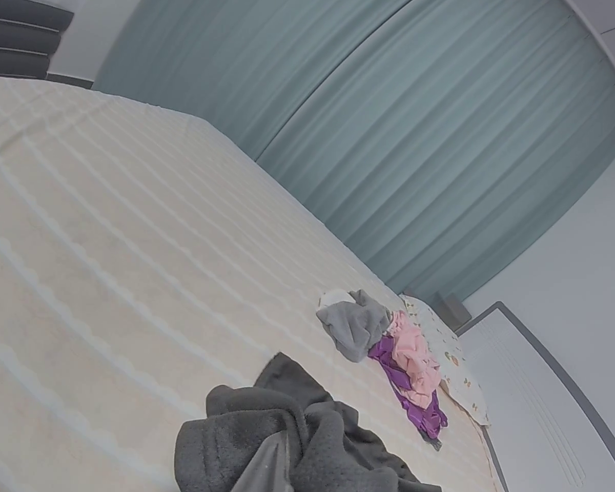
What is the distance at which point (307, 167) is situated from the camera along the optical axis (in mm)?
1688

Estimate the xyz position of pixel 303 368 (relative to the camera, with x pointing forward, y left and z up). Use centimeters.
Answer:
(38.3, 0.6, -18.9)

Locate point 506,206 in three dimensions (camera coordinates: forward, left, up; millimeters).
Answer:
(1549, -1305, 313)

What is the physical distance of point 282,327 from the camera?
0.46 m

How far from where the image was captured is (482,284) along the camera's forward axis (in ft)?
5.57

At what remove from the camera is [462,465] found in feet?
1.74

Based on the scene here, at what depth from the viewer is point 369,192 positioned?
1669mm

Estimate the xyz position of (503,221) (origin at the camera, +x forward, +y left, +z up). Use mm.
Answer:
(1577, -1308, 216)

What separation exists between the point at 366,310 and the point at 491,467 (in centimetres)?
85.2

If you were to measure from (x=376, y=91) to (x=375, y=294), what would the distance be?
47.63 inches

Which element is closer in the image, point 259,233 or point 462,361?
point 259,233

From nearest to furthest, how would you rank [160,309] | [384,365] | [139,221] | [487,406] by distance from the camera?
[160,309], [139,221], [384,365], [487,406]

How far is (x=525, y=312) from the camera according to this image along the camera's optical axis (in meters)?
1.20

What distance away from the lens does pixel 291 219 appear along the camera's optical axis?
105.4cm

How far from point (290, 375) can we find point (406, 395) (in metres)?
0.41

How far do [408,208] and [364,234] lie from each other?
1.079ft

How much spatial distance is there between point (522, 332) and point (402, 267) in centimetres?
85.3

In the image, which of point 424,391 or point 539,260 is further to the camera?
point 539,260

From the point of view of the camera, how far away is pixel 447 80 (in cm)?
142.5

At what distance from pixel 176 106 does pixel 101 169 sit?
160.9 cm

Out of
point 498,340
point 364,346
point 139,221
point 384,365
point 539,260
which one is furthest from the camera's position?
point 539,260

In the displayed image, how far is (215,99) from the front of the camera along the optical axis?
1.64 meters

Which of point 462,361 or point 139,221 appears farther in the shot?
point 462,361
